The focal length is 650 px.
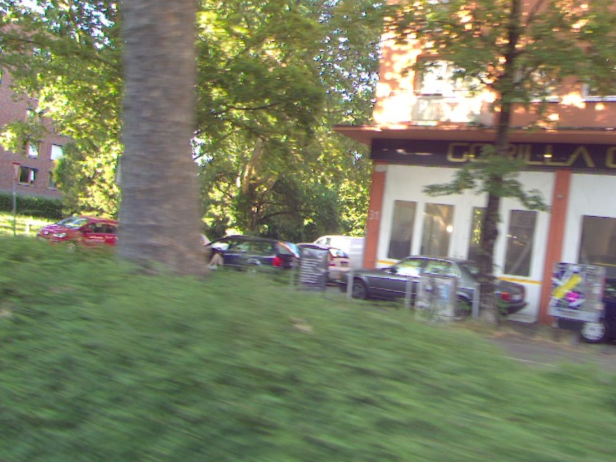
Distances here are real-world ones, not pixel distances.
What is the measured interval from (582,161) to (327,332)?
1335 centimetres

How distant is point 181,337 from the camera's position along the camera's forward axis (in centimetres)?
405

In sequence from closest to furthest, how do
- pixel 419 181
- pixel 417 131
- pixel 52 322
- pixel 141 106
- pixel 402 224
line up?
pixel 52 322 < pixel 141 106 < pixel 417 131 < pixel 419 181 < pixel 402 224

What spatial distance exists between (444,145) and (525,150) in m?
2.34

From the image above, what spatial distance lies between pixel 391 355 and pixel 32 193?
78.0m

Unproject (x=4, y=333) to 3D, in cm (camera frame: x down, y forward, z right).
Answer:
(71, 489, -213)

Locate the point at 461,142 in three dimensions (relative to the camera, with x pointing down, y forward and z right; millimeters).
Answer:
(-2303, 17334, 4172)

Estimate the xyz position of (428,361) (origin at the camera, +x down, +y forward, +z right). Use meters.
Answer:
(0.81, 4.09, 0.78)

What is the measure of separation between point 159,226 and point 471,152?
12469 mm

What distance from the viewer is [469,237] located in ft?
56.6

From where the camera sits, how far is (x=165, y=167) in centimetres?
647

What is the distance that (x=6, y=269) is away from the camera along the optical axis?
6.84 m

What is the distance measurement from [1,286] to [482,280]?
31.3ft

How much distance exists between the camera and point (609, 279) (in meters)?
13.1

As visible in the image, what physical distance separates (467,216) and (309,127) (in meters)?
5.09

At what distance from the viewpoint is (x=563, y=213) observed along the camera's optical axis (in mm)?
15693

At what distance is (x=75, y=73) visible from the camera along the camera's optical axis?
2866 centimetres

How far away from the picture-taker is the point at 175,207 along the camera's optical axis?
6.49 metres

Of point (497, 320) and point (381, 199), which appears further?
point (381, 199)

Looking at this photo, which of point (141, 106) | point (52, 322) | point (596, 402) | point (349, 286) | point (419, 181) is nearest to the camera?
point (596, 402)

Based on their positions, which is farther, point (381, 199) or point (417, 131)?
point (381, 199)

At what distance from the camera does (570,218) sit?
614 inches
